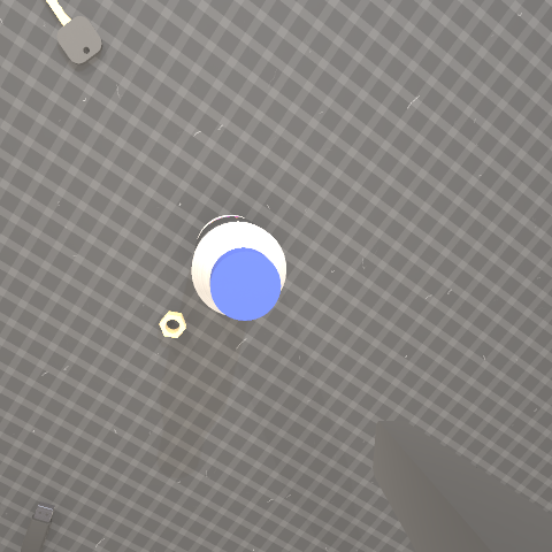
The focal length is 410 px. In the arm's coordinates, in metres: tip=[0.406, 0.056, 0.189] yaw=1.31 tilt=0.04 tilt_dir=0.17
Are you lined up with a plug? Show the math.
Plug: pixel (38, 528)
Going straight down, the gripper lands at: (194, 286)
Offset right in the picture ≈ -0.120 m
Offset up in the picture ≈ -0.189 m
Picture right, in the arm's axes = (cos(yaw), sin(yaw)) = (cos(1.31), sin(1.31)) = (0.258, 0.966)
Picture up, in the arm's axes = (-sin(yaw), cos(yaw)) = (-0.966, 0.258)
Move = offset right · picture right + offset up · picture up = -0.120 · (0.258, 0.966) + (-0.189) · (-0.966, 0.258) = (0.152, -0.165) m
Target = tip + move = (0.406, 0.056) + (0.152, -0.165) = (0.558, -0.109) m
Length of the move = √(0.152² + (-0.165)²) = 0.224 m
Lined up (within 0.02 m)? 0.224 ≥ 0.02, so no
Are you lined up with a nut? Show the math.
Nut: pixel (173, 331)
Going straight down, the gripper lands at: (194, 286)
Offset right in the picture ≈ -0.015 m
Offset up in the picture ≈ -0.032 m
Picture right, in the arm's axes = (cos(yaw), sin(yaw)) = (cos(1.31), sin(1.31)) = (0.258, 0.966)
Picture up, in the arm's axes = (-sin(yaw), cos(yaw)) = (-0.966, 0.258)
Move = offset right · picture right + offset up · picture up = -0.015 · (0.258, 0.966) + (-0.032) · (-0.966, 0.258) = (0.027, -0.023) m
Target = tip + move = (0.406, 0.056) + (0.027, -0.023) = (0.433, 0.033) m
Length of the move = √(0.027² + (-0.023)²) = 0.035 m
Lined up (within 0.02 m)? 0.035 ≥ 0.02, so no
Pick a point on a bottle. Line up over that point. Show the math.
Bottle: pixel (239, 270)
Going straight down, the gripper lands at: (194, 286)
Offset right in the picture ≈ 0.022 m
Offset up in the picture ≈ 0.033 m
Picture right, in the arm's axes = (cos(yaw), sin(yaw)) = (cos(1.31), sin(1.31)) = (0.258, 0.966)
Picture up, in the arm's axes = (-sin(yaw), cos(yaw)) = (-0.966, 0.258)
Move = offset right · picture right + offset up · picture up = 0.022 · (0.258, 0.966) + 0.033 · (-0.966, 0.258) = (-0.026, 0.030) m
Target = tip + move = (0.406, 0.056) + (-0.026, 0.030) = (0.380, 0.086) m
Length of the move = √((-0.026)² + 0.030²) = 0.040 m
Lined up to begin with (within 0.02 m)? 0.040 ≥ 0.02, so no
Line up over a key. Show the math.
Key: pixel (76, 36)
Going straight down, the gripper lands at: (194, 286)
Offset right in the picture ≈ -0.071 m
Offset up in the picture ≈ 0.159 m
Picture right, in the arm's axes = (cos(yaw), sin(yaw)) = (cos(1.31), sin(1.31)) = (0.258, 0.966)
Picture up, in the arm's axes = (-sin(yaw), cos(yaw)) = (-0.966, 0.258)
Move = offset right · picture right + offset up · picture up = -0.071 · (0.258, 0.966) + 0.159 · (-0.966, 0.258) = (-0.172, -0.028) m
Target = tip + move = (0.406, 0.056) + (-0.172, -0.028) = (0.234, 0.028) m
Length of the move = √((-0.172)² + (-0.028)²) = 0.174 m
Lined up to begin with (within 0.02 m)? 0.174 ≥ 0.02, so no
